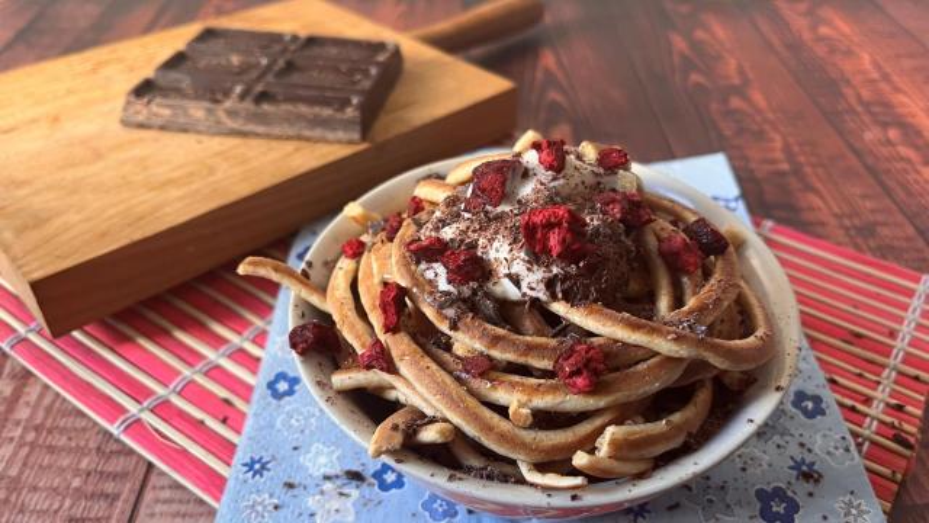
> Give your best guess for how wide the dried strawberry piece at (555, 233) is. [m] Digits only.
0.013
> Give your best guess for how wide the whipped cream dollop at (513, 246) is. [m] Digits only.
0.054
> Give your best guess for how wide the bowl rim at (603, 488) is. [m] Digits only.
0.124
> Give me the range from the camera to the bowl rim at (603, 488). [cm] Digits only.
29.9
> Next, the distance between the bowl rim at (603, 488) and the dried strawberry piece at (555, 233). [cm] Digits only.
6.5
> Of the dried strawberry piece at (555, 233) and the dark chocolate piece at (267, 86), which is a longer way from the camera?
dark chocolate piece
